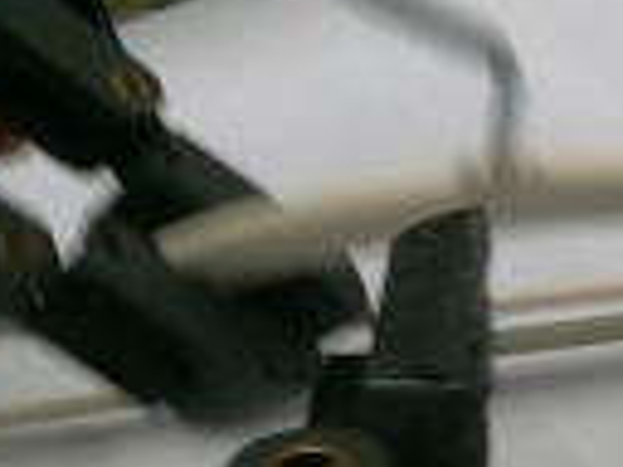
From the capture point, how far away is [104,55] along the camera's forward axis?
0.544ft

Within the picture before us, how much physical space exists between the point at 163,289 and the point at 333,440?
7.8 cm

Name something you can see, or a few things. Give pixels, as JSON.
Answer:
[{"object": "thin wire hook", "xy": [440, 17]}]

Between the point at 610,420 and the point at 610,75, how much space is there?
0.456 feet

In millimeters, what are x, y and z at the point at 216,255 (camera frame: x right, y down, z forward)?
(-13, 3, 155)

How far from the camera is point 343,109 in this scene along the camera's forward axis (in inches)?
13.21

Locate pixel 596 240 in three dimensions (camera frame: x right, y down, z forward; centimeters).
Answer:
(7.4, 0.2, 26.8)

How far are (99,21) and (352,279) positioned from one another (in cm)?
5.8

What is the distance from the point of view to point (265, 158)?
0.323 metres

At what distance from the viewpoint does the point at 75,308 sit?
15.0 centimetres

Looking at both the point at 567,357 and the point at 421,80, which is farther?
the point at 421,80

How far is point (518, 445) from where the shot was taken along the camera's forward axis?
8.82 inches

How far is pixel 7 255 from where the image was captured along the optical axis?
0.144m

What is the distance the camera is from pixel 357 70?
1.152ft

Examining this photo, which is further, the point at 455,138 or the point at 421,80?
the point at 421,80

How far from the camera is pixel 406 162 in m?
0.308

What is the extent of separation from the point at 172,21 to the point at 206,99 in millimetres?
58

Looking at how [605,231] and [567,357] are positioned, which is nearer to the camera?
[567,357]
